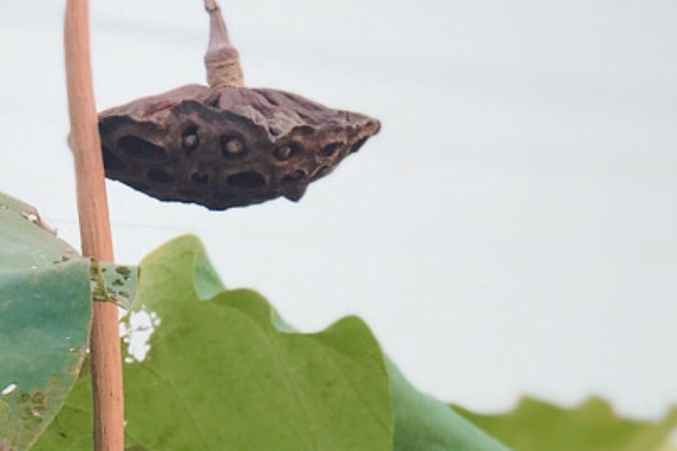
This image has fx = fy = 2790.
In this image, the depth of the lotus seed pod at (227,143) is roughly 933 mm.
The image puts the point at (168,123) at a depth of 940 mm.
From the point at (168,123) to the lotus seed pod at (227,143) it is 22 mm.
